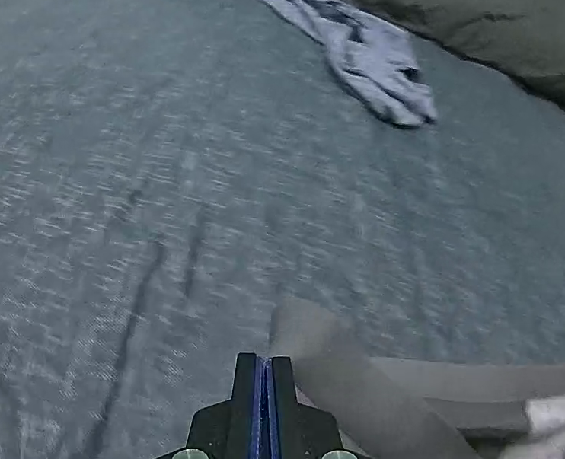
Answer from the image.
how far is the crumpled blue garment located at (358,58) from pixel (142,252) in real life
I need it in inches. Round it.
16 inches
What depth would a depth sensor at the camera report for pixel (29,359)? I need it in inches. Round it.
8 inches
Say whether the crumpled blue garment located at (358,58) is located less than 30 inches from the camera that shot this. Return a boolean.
True
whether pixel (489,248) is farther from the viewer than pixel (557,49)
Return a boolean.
False
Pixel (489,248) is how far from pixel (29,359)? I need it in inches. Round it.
15 inches
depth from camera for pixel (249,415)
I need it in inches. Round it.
4 inches
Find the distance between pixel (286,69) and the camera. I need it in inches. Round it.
20 inches
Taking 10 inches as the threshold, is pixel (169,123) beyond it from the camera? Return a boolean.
True
